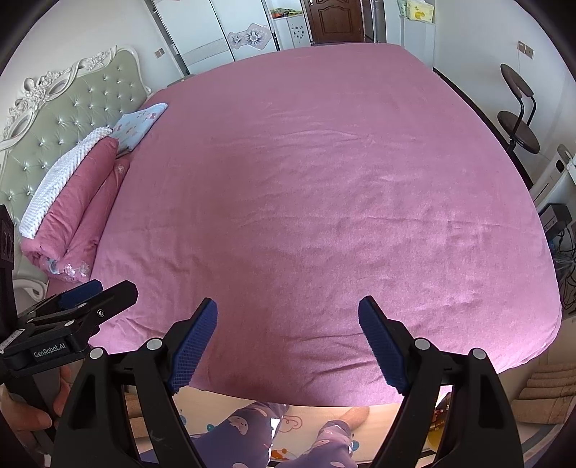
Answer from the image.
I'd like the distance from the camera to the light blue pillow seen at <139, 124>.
39.0 inches

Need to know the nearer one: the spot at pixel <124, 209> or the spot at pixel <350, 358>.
the spot at pixel <350, 358>

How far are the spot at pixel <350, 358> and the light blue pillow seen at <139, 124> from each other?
59.4 inches

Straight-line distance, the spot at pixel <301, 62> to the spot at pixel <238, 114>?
24.0 inches

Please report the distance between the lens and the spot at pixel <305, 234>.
18.6 inches

